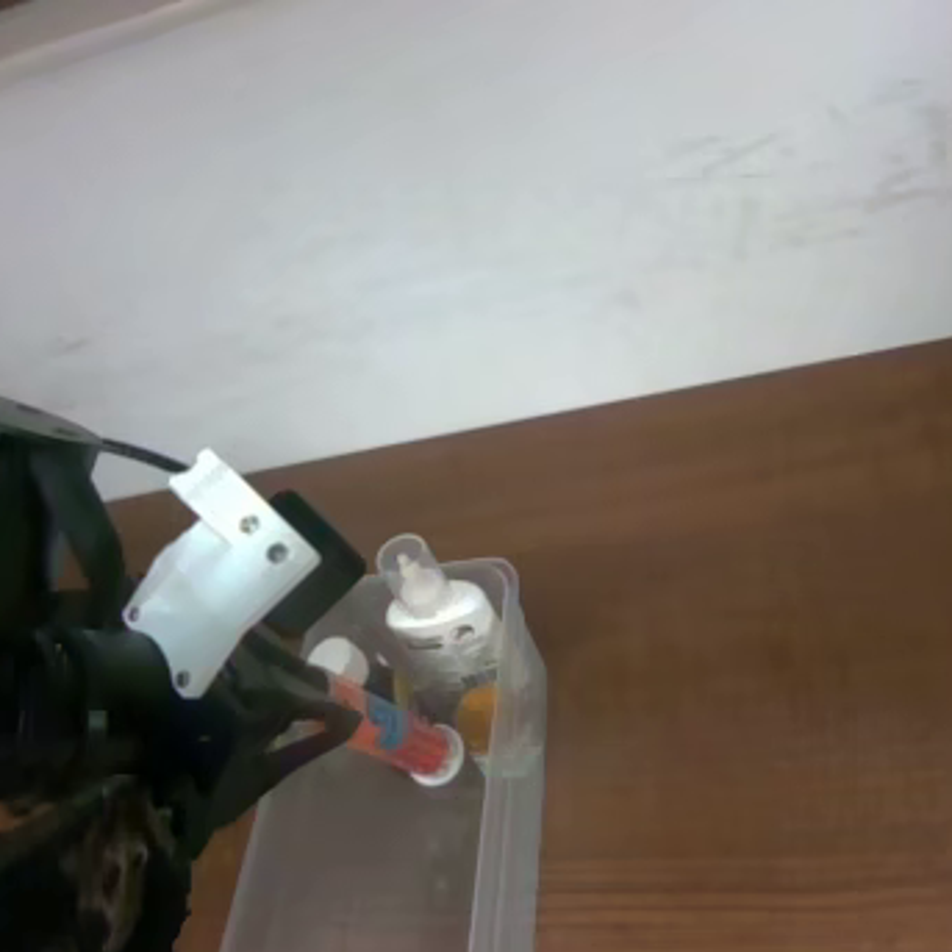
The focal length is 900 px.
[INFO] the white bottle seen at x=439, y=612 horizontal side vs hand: left
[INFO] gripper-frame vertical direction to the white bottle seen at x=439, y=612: down
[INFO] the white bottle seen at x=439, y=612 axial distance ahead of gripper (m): 0.38
